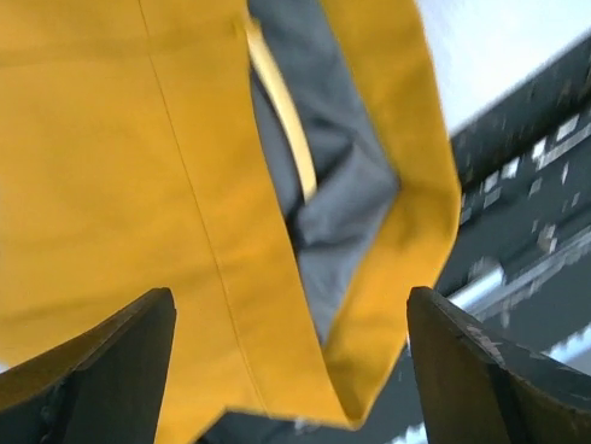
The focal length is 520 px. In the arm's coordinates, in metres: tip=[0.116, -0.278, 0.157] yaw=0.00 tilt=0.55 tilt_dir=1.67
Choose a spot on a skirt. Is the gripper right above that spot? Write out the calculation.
Skirt: pixel (18, 123)
Where the gripper would land: (305, 191)
Offset right in the image ≈ -0.110 m
Offset up in the image ≈ 0.041 m
Image right, in the arm's axes = (cos(yaw), sin(yaw)) = (cos(0.00), sin(0.00)) = (1.000, 0.000)
Image up, in the arm's axes = (-sin(yaw), cos(yaw)) = (0.000, 1.000)
Move = offset right · image right + offset up · image up = -0.110 · (1.000, 0.000) + 0.041 · (0.000, 1.000) = (-0.110, 0.041) m
Goal = tip + move = (0.116, -0.278) + (-0.110, 0.041) = (0.006, -0.237) m
Distance to move = √((-0.110)² + 0.041²) = 0.117 m
Lined up (within 0.02 m)? 0.117 ≥ 0.02, so no
